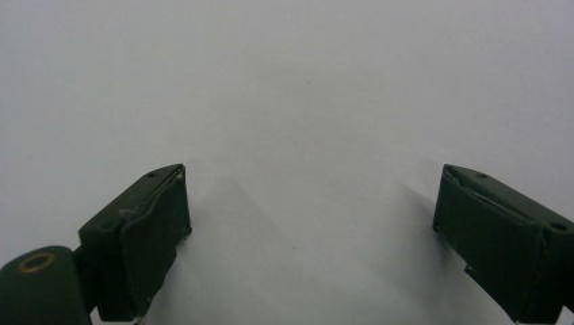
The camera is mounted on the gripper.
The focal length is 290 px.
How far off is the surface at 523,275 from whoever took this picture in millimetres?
59mm
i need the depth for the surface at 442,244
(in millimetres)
98mm
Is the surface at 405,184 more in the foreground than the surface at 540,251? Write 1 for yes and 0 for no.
0
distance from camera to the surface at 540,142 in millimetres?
117mm
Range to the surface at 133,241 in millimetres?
61mm
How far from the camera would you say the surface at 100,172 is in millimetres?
110mm
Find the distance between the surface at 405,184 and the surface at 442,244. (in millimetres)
23mm
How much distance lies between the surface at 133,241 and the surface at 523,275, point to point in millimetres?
80mm
